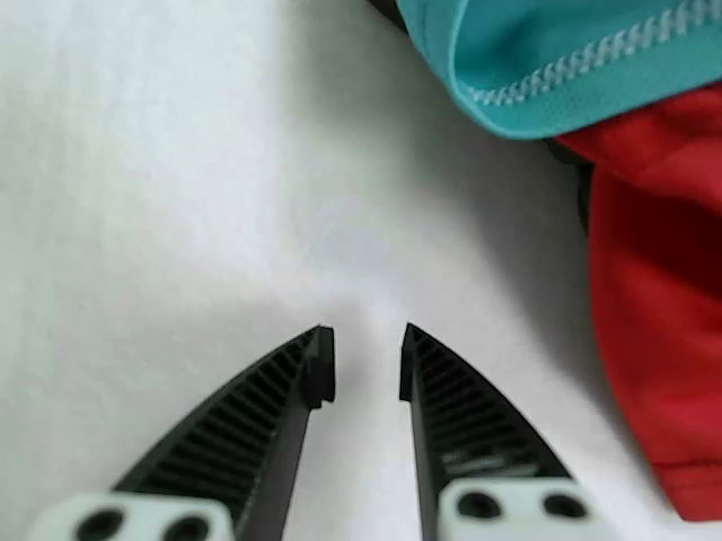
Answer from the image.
Which one is farther, camera-wise: point (420,178) or point (449,471)?
Point (420,178).
How far back from the lens is point (485,71) (m)?
0.106 m.
What depth does the camera see point (602,30) at (m)?
0.091 m.
Which sits closer to the camera, point (412,369) or point (455,469), in this frame?
Point (455,469).
Work out how far point (602,30) is from point (41,438). [m]
0.165 m.
How far apart are point (412,369) and point (485,71) in real space, point to point (m)?
0.065 m.
